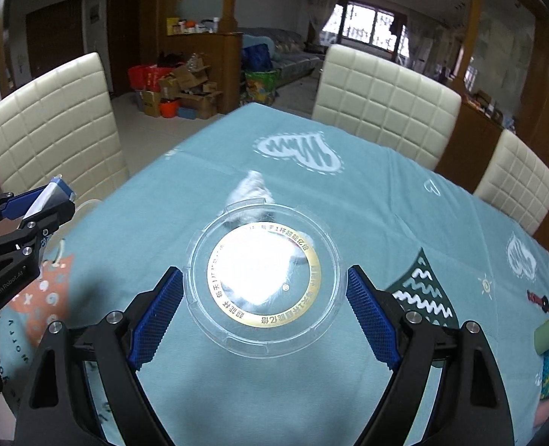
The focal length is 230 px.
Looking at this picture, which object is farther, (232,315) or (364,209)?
(364,209)

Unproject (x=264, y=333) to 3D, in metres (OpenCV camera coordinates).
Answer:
(-0.004, 0.054, 0.105)

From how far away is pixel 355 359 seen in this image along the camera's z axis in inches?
7.62

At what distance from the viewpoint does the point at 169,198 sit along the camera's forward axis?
0.988ft

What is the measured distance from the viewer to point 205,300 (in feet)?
0.370

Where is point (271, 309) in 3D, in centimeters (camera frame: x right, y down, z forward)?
(-0.1, 4.4, 11.2)

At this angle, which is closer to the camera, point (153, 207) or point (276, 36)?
point (153, 207)

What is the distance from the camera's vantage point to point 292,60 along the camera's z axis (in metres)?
3.029

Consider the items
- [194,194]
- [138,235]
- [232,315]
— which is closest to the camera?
[232,315]

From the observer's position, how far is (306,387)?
17.3 cm

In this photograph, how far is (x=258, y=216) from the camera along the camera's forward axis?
14.1cm

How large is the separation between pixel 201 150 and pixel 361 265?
31.9cm

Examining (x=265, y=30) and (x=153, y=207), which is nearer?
(x=153, y=207)

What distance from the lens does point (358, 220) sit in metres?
0.318

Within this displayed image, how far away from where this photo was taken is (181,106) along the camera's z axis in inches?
79.69

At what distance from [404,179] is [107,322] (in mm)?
489

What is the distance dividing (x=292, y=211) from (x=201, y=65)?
7.620 feet

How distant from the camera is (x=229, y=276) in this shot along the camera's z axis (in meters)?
0.120

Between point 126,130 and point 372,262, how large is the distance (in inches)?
96.43

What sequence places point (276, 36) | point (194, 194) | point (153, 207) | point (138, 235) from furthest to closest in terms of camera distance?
point (276, 36), point (194, 194), point (153, 207), point (138, 235)

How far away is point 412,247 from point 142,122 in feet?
8.288

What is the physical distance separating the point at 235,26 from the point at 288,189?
87.57 inches

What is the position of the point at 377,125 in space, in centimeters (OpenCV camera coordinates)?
(28.5, -26.3, 55.6)
